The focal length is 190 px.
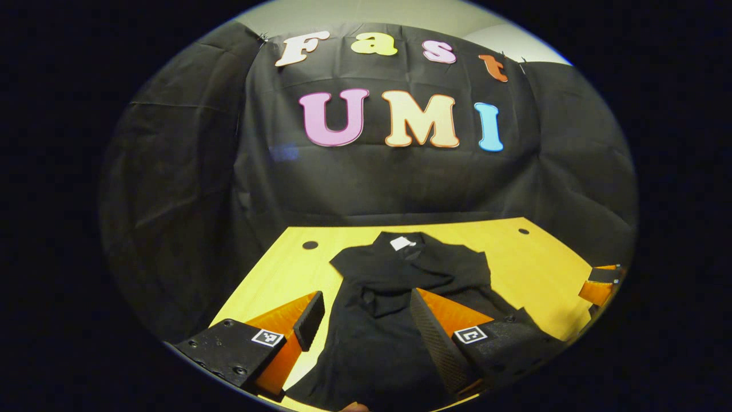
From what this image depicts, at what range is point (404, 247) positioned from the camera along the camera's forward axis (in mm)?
499

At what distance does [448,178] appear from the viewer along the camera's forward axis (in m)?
0.764

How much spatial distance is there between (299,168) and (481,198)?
2.973 feet

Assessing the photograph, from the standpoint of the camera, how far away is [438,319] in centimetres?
8.3

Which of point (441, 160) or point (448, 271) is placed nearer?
point (448, 271)

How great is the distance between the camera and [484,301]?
0.258m

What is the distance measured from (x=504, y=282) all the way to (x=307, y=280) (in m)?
0.484

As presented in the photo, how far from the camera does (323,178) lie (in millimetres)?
789

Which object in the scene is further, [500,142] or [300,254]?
[500,142]

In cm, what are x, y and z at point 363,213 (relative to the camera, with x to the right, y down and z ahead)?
(-0.8, 2.6, 83.7)

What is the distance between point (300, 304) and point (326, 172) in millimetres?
731

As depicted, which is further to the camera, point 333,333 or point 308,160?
point 308,160

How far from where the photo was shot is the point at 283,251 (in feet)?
1.647

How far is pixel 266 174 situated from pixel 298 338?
0.890m

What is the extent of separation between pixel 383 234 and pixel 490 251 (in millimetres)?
363

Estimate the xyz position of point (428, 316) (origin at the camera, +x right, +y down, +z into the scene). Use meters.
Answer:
(0.038, 0.075, 0.087)

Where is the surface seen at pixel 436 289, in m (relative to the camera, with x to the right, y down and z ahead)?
(0.143, 0.185, 0.313)

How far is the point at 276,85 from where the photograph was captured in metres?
0.625

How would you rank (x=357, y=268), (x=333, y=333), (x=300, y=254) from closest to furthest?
(x=333, y=333) → (x=357, y=268) → (x=300, y=254)

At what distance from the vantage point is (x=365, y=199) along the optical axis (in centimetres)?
81.5

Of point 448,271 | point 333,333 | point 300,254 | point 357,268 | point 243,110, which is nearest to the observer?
point 333,333

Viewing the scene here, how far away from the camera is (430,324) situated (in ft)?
0.266

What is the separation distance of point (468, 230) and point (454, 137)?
47.2 centimetres
